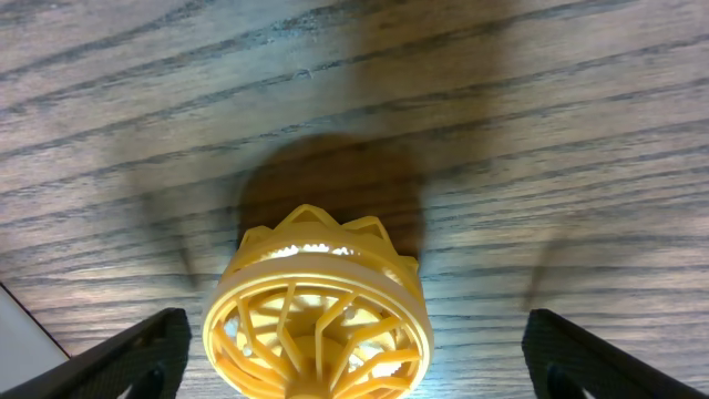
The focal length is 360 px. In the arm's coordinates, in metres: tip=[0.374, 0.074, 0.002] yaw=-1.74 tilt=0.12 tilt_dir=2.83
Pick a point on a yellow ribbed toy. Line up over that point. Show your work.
Yellow ribbed toy: pixel (319, 305)
Spot straight below the gripper: (351, 302)
Offset right in the picture: about -0.006 m
Offset up in the picture: about 0.023 m
Picture right, in the arm's axes = (cos(yaw), sin(yaw)) = (cos(-1.74), sin(-1.74)) = (-0.168, -0.986)
Picture up, in the arm's axes = (-sin(yaw), cos(yaw)) = (0.986, -0.168)
Move = offset right * picture right + offset up * picture up = -0.006 * (-0.168, -0.986) + 0.023 * (0.986, -0.168) = (0.024, 0.002) m
Goal = tip + move = (0.374, 0.074) + (0.024, 0.002) = (0.398, 0.076) m
Distance to move = sqrt(0.024^2 + 0.002^2) = 0.024 m
Lined up before the move (within 0.02 m)? 0.024 >= 0.02, so no
